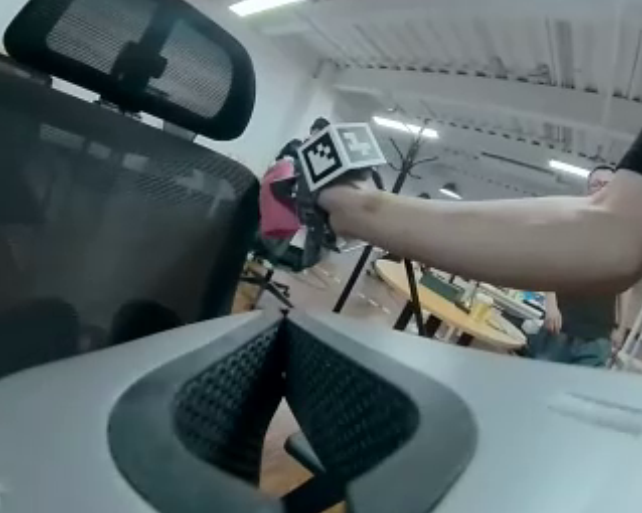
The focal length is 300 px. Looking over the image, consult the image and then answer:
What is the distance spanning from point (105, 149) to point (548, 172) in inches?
202.26

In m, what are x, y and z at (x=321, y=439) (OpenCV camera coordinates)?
(0.001, 0.062, 0.102)

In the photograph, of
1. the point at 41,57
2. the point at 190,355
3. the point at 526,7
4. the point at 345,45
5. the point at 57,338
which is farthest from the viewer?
the point at 345,45

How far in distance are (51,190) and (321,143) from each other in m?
0.321

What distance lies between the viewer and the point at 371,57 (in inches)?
137.19

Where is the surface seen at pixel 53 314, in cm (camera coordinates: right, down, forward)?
(-27.5, 8.0, 25.9)

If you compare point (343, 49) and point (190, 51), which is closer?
point (190, 51)

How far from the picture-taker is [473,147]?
4353mm

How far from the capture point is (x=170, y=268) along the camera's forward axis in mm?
375

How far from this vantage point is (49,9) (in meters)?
0.156

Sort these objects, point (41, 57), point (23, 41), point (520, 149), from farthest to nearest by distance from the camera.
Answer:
point (520, 149) → point (41, 57) → point (23, 41)

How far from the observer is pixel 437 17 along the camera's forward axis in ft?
6.171

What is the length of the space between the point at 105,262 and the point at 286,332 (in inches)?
11.76

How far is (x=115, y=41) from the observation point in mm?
234

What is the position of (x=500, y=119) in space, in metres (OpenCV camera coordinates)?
(2.504, -1.703, 3.624)

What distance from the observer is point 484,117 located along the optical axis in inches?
147.99

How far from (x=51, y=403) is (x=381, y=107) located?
5194 millimetres

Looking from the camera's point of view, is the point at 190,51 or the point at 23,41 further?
the point at 190,51

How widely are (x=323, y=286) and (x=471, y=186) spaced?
10.754 ft

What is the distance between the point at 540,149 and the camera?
12.274ft

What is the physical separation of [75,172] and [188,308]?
0.233 meters

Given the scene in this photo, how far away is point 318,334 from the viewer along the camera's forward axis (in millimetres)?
102

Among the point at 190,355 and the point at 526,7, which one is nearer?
the point at 190,355
